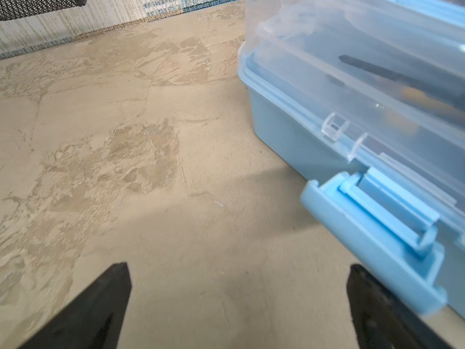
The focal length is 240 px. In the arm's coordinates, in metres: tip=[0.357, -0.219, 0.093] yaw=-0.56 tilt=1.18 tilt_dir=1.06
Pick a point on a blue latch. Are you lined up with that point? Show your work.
Blue latch: pixel (374, 215)
Where the gripper would land, going straight down: (248, 311)
Error right in the picture ≈ 0.056 m
Error up in the picture ≈ 0.016 m
Picture right, in the arm's axes = (cos(yaw), sin(yaw)) = (cos(-0.56), sin(-0.56)) = (0.847, -0.531)
Picture up, in the arm's axes = (-sin(yaw), cos(yaw)) = (0.531, 0.847)
Move = error right * picture right + error up * picture up = 0.056 * (0.847, -0.531) + 0.016 * (0.531, 0.847) = (0.056, -0.016) m
Target = tip + move = (0.357, -0.219) + (0.056, -0.016) = (0.413, -0.235) m
Distance to move = sqrt(0.056^2 + (-0.016)^2) = 0.058 m
Lined up (within 0.02 m)? 0.058 >= 0.02, so no
